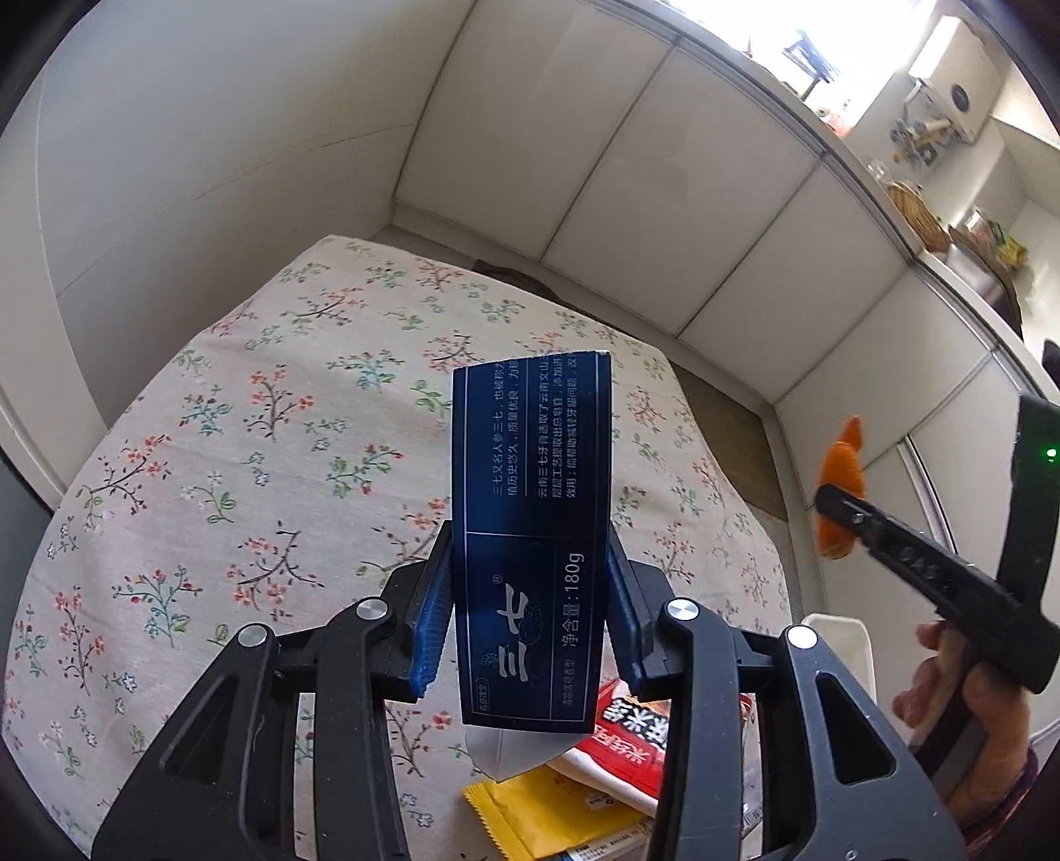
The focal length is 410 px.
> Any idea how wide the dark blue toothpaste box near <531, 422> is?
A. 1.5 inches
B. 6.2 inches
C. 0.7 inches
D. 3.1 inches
A
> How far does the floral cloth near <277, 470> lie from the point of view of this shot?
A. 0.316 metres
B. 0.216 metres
B
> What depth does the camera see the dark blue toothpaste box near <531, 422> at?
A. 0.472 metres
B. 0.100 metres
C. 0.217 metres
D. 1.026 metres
B
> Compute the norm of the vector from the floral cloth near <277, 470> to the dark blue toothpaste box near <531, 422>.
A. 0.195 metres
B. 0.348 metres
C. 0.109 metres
A
